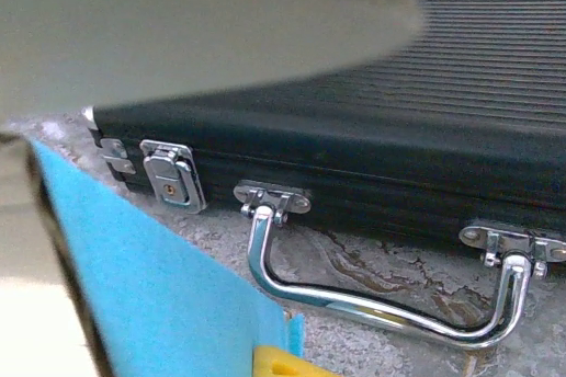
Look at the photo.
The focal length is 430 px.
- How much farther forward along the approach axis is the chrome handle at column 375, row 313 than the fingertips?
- 6.3 cm
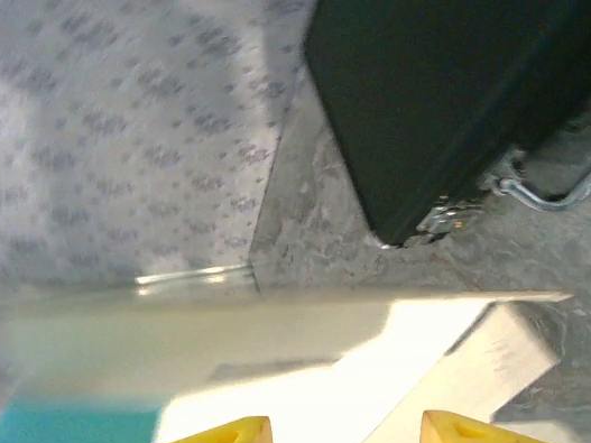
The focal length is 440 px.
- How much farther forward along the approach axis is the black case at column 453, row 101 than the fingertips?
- 16.9 cm
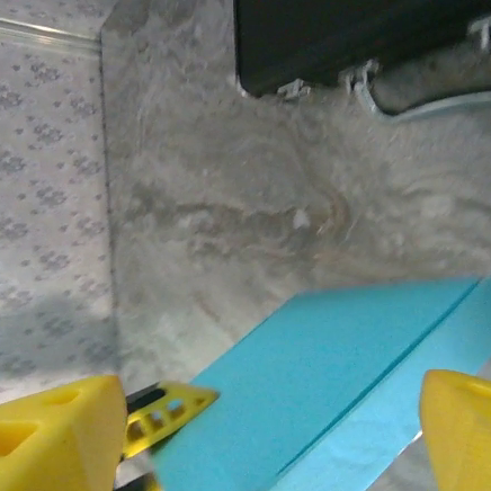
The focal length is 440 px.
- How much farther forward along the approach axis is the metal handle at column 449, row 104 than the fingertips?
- 20.2 cm
